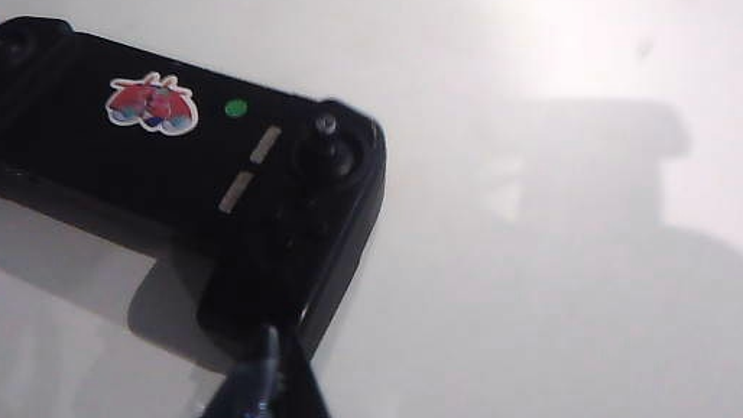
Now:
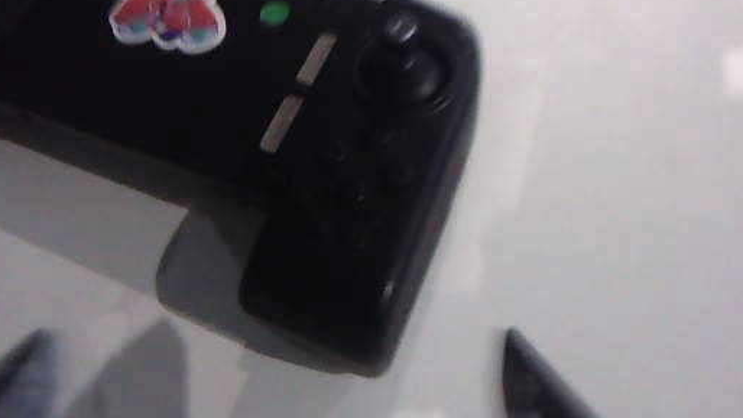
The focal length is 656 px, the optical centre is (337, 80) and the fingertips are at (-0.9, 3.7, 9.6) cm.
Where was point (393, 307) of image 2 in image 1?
[308, 325]
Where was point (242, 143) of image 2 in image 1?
[204, 205]
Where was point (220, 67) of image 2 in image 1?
[191, 146]
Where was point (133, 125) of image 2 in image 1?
[121, 187]
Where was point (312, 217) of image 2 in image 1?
[253, 257]
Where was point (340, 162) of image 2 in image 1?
[277, 219]
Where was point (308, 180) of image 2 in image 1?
[253, 231]
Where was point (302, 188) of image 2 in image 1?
[248, 237]
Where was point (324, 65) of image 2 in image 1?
[271, 149]
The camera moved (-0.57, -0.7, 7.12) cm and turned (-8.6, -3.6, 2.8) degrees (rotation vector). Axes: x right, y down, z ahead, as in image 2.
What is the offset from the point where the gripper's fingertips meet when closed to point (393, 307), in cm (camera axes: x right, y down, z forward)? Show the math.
Match in image 1: (308, 325)
Lens distortion: small
Corrected for the turn = (308, 325) rotated by (8.6, 3.6, -2.8) degrees = (359, 218)
Disparity in y = 218 − 307 = -89 px
Pixels from centre = 218 − 80 = 138 px
Depth = (focal length × move down − pixels from centre × move ahead) ÷ disparity = (656 × (-0.7) − 138 × 7.12) ÷ (-89) = (-459.2 − 982.56) ÷ (-89) = -1441.76 ÷ (-89) = 16.2 cm
Right of the camera = (x − centre x) × depth ÷ focal length = (393 − 337) × 16.2 ÷ 656 = 1.4 cm
Down from the camera = (y − centre y) × depth ÷ focal length = (307 − 80) × 16.2 ÷ 656 = 5.6 cm
From the fingertips = (right, down, depth) − fingertips = (1.4, 5.6, 16.2) − (-0.9, 3.7, 9.6) = (2.3, 1.9, 6.6) cm
Would the fingertips close on that exact spot? no
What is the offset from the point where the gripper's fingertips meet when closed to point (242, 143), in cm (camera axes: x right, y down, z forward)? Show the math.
Match in image 1: (204, 205)
Lens distortion: small
Corrected for the turn = (204, 205) rotated by (8.6, 3.6, -2.8) degrees = (252, 109)
Disparity in y = 109 − 143 = -34 px
Pixels from centre = 109 − 80 = 29 px
Depth = (focal length × move down − pixels from centre × move ahead) ÷ disparity = (656 × (-0.7) − 29 × 7.12) ÷ (-34) = (-459.2 − 206.48) ÷ (-34) = -665.68 ÷ (-34) = 19.6 cm
Right of the camera = (x − centre x) × depth ÷ focal length = (242 − 337) × 19.6 ÷ 656 = -2.8 cm
Down from the camera = (y − centre y) × depth ÷ focal length = (143 − 80) × 19.6 ÷ 656 = 1.9 cm
From the fingertips = (right, down, depth) − fingertips = (-2.8, 1.9, 19.6) − (-0.9, 3.7, 9.6) = (-1.9, -1.8, 10.0) cm
Would the fingertips close on that exact spot? no
